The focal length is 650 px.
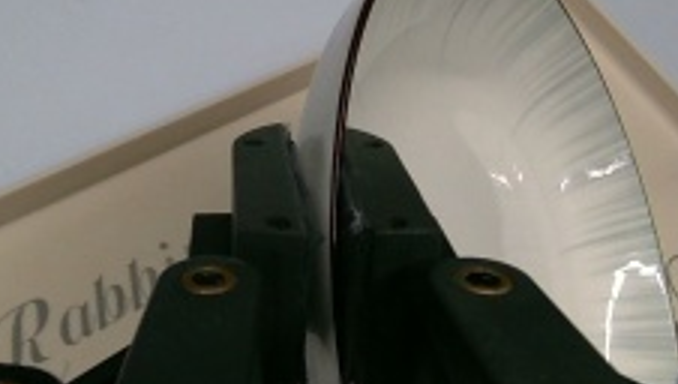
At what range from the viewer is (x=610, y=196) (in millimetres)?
209

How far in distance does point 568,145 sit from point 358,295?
14.2cm

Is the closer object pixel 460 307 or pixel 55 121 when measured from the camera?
pixel 460 307

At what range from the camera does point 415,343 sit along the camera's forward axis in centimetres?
8.4

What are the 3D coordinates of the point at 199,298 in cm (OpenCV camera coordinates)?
(-1.6, 1.2, 7.1)

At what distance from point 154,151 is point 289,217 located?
0.170m

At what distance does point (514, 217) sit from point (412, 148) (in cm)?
4.4

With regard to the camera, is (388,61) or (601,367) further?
(388,61)

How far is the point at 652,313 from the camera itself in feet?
0.679

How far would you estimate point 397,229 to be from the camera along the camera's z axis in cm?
8.3

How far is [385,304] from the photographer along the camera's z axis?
8.4cm

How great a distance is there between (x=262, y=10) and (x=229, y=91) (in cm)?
6.1

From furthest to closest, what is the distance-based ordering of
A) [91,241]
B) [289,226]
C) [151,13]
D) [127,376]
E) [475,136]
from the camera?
[151,13] > [91,241] > [475,136] > [289,226] > [127,376]

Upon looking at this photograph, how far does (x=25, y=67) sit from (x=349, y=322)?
21.4cm

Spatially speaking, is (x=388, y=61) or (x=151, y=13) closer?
(x=388, y=61)

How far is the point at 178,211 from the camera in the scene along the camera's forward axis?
23.9cm

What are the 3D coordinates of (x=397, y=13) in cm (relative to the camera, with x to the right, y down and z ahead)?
(1.4, -4.4, 16.4)

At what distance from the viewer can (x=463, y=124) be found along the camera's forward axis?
19.2cm

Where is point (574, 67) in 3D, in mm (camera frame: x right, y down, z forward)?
(69, -37, 200)

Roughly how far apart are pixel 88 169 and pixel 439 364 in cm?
18.3

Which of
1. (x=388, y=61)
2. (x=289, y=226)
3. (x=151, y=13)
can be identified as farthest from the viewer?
(x=151, y=13)

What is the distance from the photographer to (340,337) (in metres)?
0.085

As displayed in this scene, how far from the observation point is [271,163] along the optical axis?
4.03 inches
